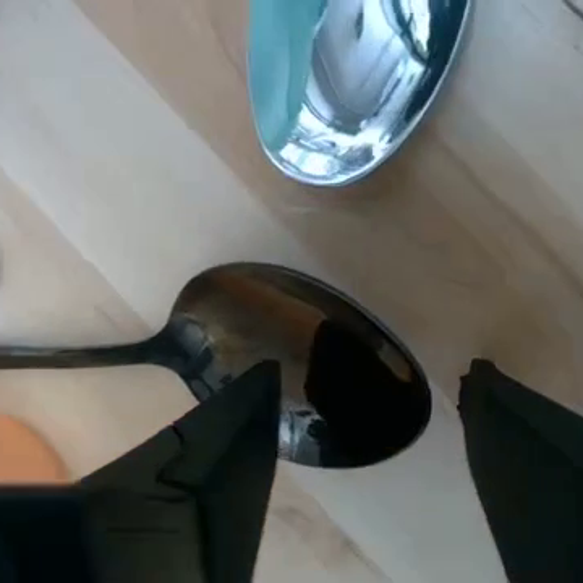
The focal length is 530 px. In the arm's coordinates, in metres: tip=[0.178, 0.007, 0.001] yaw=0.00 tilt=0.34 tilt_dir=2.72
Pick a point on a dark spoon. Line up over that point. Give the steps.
Dark spoon: pixel (314, 381)
Spot straight below the gripper: (371, 383)
Gap right in the picture ≈ -0.010 m
Gap up in the picture ≈ 0.002 m
Picture right, in the arm's axes = (cos(yaw), sin(yaw)) = (cos(0.00), sin(0.00)) = (1.000, 0.000)
Picture up, in the arm's axes = (-sin(yaw), cos(yaw)) = (0.000, 1.000)
Move = gap right * picture right + gap up * picture up = -0.010 * (1.000, 0.000) + 0.002 * (0.000, 1.000) = (-0.010, 0.002) m
Target = tip + move = (0.178, 0.007) + (-0.010, 0.002) = (0.168, 0.009) m
Length of the move = sqrt((-0.010)^2 + 0.002^2) = 0.010 m
Lined up to begin with (within 0.02 m)? 0.010 < 0.02, so yes
